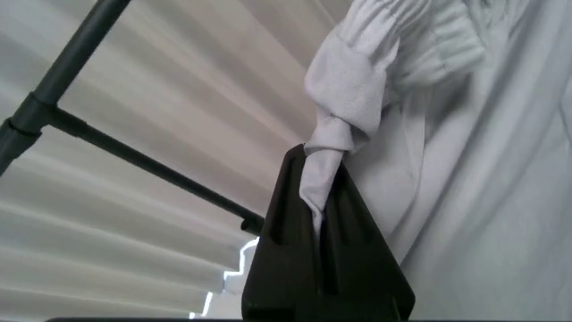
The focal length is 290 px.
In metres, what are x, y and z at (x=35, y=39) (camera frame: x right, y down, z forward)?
(-0.701, -0.347, 0.810)

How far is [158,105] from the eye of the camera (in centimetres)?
105.6

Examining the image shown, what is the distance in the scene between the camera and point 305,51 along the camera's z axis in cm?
115.4

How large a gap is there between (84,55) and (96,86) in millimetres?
710

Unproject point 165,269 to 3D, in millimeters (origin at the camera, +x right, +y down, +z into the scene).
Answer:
(-569, 522, 1400)

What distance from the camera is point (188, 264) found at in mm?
1451

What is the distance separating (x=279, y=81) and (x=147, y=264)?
1.03 meters

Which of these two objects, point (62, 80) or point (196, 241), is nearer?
point (62, 80)

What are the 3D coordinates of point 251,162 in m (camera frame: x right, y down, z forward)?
(-0.144, 0.000, 1.330)

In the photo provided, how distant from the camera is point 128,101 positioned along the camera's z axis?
39.72 inches

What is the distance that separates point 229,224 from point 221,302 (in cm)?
44.6

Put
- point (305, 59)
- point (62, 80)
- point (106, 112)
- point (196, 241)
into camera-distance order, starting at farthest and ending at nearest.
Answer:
point (196, 241) → point (305, 59) → point (106, 112) → point (62, 80)

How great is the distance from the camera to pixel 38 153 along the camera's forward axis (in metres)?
0.96

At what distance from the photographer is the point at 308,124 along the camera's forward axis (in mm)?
1336

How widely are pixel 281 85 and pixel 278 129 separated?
0.20 meters

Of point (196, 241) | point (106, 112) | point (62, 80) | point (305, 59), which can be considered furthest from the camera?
point (196, 241)

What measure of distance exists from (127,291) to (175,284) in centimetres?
21.9

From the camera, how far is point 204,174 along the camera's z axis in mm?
1257

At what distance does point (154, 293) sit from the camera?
1.43 m

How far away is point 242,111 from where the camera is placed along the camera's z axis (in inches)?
46.85

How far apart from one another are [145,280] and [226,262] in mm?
399

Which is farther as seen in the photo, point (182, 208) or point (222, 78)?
point (182, 208)
